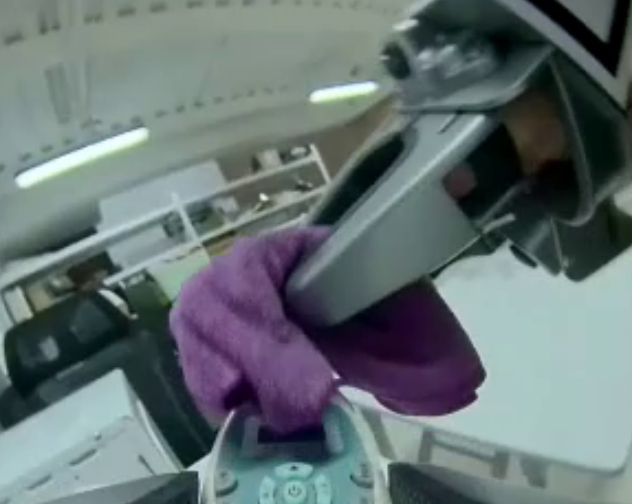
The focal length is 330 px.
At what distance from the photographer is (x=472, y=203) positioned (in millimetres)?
98

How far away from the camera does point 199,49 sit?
272.2 cm

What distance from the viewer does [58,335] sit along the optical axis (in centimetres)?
74.4

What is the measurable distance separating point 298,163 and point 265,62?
125.3 cm

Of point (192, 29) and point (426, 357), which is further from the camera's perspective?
point (192, 29)

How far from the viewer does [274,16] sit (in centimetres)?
275.8

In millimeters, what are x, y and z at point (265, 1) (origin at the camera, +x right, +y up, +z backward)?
(-396, 2126, -2506)

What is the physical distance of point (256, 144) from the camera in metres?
4.492

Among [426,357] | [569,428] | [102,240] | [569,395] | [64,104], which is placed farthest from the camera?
[102,240]

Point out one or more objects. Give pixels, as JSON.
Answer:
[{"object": "purple cloth", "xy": [287, 333]}]

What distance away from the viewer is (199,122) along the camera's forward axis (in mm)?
3898

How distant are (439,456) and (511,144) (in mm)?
533

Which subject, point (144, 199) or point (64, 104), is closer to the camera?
point (64, 104)

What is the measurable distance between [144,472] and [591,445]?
0.512m

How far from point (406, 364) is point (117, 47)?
297.7cm

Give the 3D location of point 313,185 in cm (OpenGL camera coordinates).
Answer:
(-2.8, 91.7, -461.3)

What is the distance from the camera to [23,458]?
0.676 ft

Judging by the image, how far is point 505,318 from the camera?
69.5 cm
